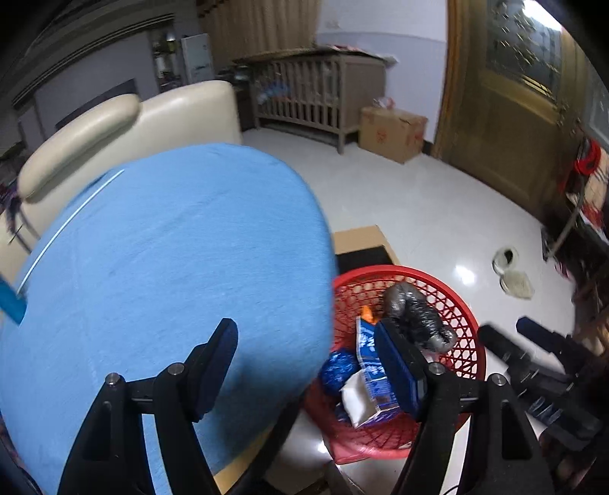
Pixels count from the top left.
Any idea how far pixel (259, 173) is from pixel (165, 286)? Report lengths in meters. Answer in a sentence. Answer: In the real scene, pixel (259, 173) and pixel (165, 286) are separated by 0.250 m, point to point.
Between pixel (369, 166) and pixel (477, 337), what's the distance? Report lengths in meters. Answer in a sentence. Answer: The vector from pixel (369, 166) to pixel (477, 337) has a length of 1.700 m.
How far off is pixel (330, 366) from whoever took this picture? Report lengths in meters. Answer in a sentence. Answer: Measured from the camera, pixel (330, 366) is 0.277 m away.
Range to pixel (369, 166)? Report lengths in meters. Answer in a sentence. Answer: The distance from the camera to pixel (369, 166) is 1.609 m.
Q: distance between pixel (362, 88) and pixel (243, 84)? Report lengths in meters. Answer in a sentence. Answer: The vector from pixel (362, 88) to pixel (243, 84) has a length of 1.734 m.
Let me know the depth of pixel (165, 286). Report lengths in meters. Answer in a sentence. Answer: In this image, the depth of pixel (165, 286) is roughly 0.237 m.
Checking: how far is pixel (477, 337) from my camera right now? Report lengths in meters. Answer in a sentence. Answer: Looking through the camera, pixel (477, 337) is about 0.135 m away.
